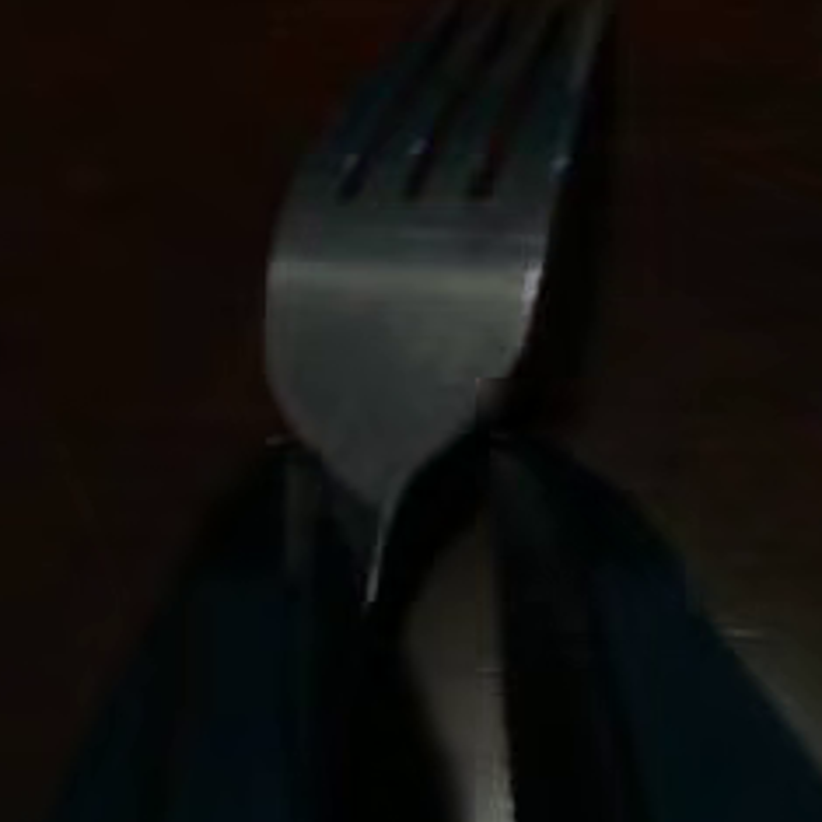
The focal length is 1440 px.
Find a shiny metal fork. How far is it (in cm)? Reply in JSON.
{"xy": [417, 215], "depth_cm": 11.0}
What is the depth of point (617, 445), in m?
0.103
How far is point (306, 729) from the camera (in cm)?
7.4
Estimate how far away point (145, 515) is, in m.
0.107
